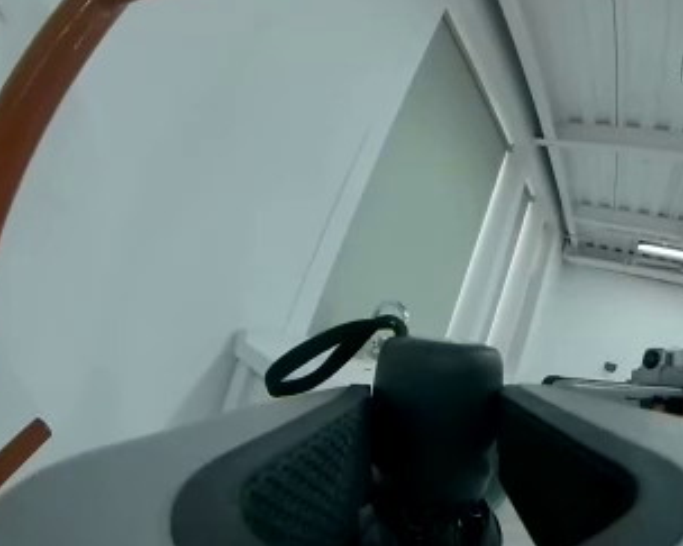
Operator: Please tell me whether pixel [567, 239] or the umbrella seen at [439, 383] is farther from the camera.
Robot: Pixel [567, 239] is the farther one.
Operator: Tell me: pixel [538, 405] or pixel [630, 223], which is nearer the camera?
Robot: Pixel [538, 405], by the look of it.
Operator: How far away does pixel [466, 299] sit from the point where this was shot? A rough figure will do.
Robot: 2492 mm.
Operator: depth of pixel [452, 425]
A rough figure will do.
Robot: The camera is 102 mm from pixel [452, 425].
